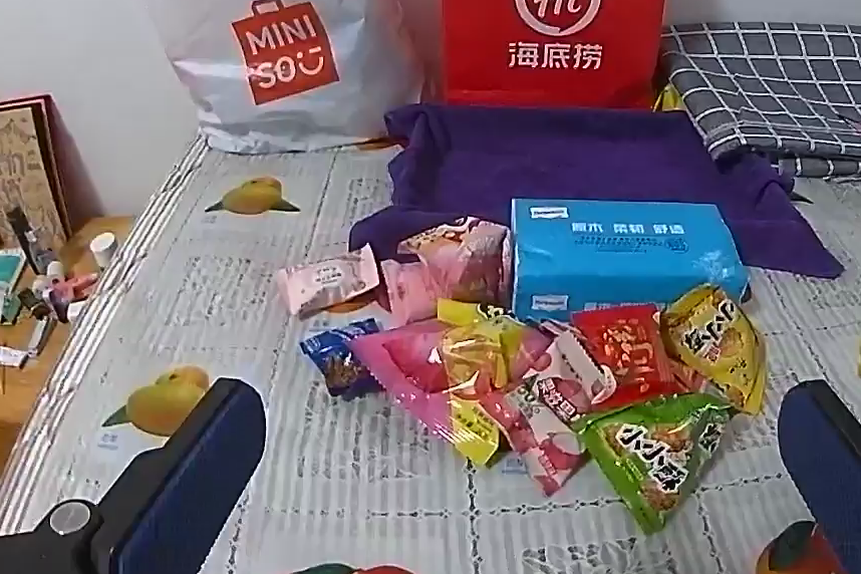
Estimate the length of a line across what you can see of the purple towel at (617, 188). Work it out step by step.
Physical size ≈ 34.4 cm
Edges: (392, 178), (789, 196)
Apparent size = √((789 − 392)² + (196 − 178)²) = 397 px
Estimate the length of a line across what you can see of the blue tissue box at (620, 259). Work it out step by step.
Physical size ≈ 14.9 cm
Edges: (515, 259), (740, 259)
Apparent size = 740 − 515 = 225 px
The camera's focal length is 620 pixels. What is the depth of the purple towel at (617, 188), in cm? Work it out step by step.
Depth = focal length × physical size ÷ apparent size = 620 × 34.4 ÷ 397 = 53.7 cm
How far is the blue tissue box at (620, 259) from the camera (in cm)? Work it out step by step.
Depth = focal length × physical size ÷ apparent size = 620 × 14.9 ÷ 225 = 41.1 cm
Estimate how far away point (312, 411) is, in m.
0.338
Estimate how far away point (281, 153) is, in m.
0.598
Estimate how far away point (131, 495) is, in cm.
6.7
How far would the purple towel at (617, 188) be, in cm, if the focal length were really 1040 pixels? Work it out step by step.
Depth = focal length × physical size ÷ apparent size = 1040 × 34.4 ÷ 397 = 90.1 cm
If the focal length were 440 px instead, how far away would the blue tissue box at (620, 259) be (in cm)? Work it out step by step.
Depth = focal length × physical size ÷ apparent size = 440 × 14.9 ÷ 225 = 29.1 cm
